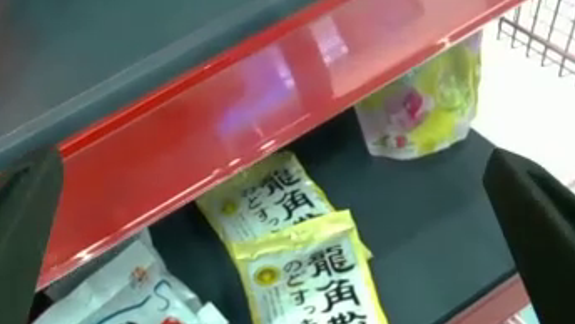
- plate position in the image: Not in view
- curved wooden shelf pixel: Curved wooden shelf not found
